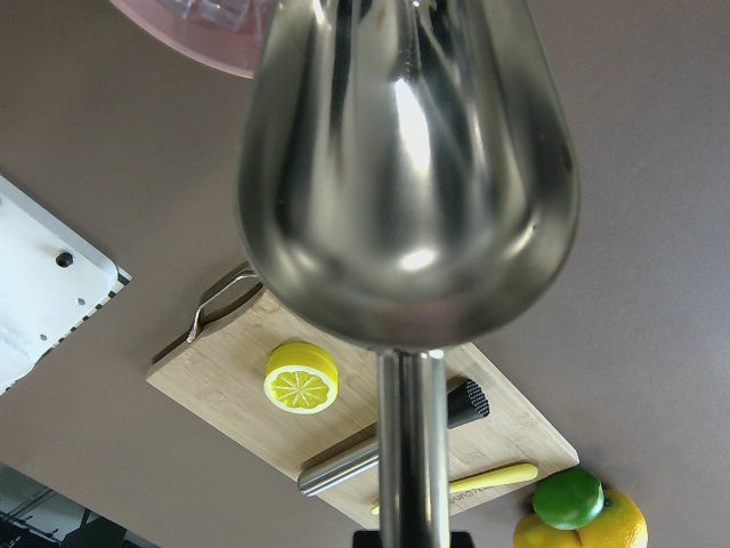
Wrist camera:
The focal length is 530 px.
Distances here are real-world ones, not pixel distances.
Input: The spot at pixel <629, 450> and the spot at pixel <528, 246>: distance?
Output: Roughly 479 mm in a straight line.
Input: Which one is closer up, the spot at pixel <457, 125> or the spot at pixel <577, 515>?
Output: The closer one is the spot at pixel <457, 125>.
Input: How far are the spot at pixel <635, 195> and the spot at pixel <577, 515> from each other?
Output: roughly 302 mm
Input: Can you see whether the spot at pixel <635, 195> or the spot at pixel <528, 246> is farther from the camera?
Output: The farther one is the spot at pixel <635, 195>.
